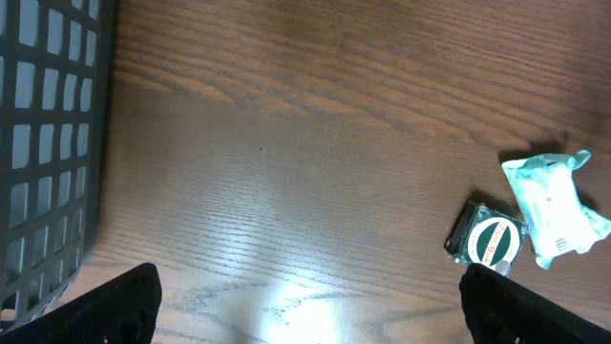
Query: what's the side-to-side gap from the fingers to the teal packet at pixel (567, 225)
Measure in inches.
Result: 10.2 in to the right.
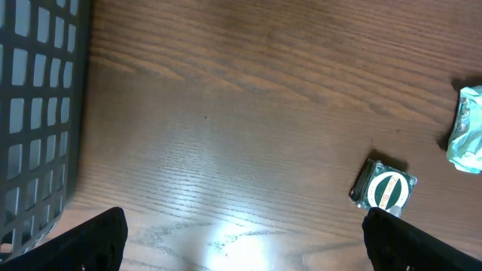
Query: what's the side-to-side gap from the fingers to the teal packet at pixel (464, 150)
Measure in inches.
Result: 11.6 in to the right.
